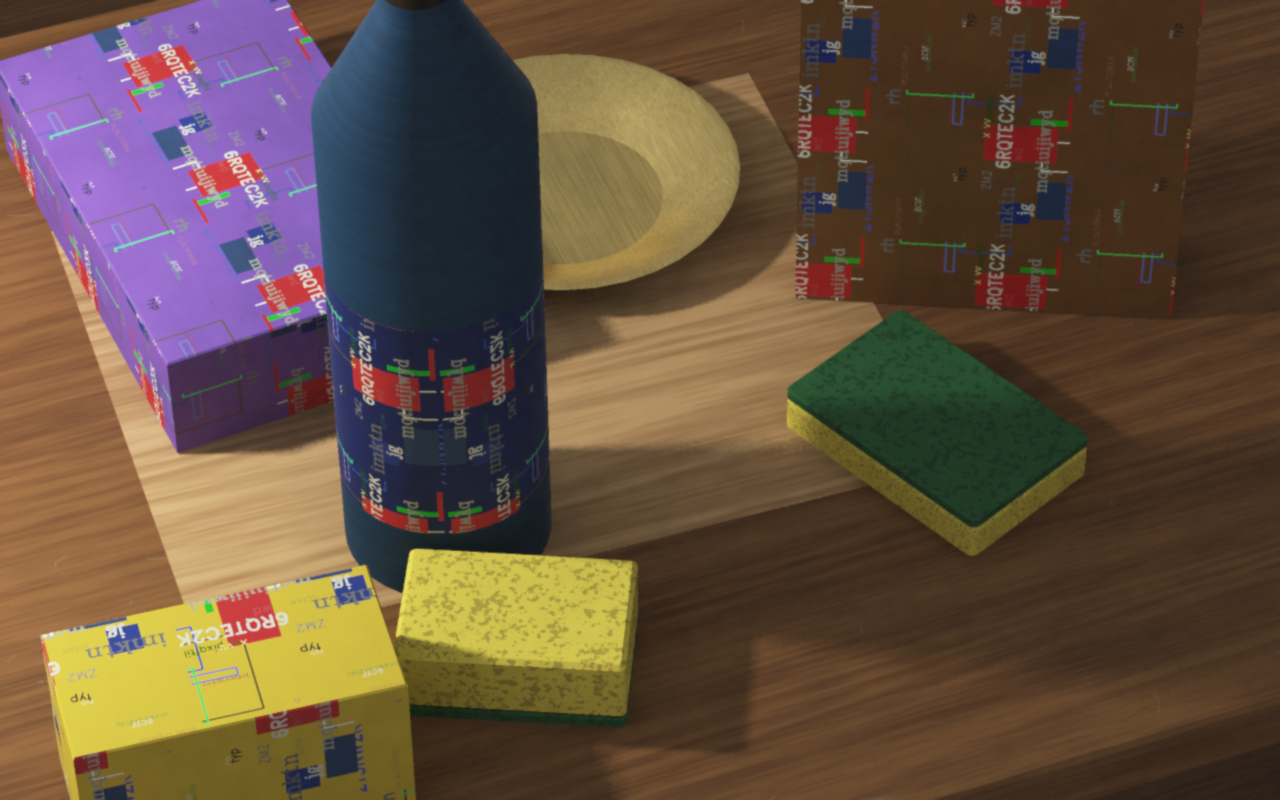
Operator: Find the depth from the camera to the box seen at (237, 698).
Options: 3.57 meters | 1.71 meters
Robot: 1.71 meters
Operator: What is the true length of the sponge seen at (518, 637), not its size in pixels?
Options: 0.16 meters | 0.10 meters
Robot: 0.10 meters
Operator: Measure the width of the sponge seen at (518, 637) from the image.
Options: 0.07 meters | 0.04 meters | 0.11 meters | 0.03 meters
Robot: 0.07 meters
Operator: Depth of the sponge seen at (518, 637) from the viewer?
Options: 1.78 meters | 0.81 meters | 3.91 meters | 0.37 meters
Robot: 1.78 meters
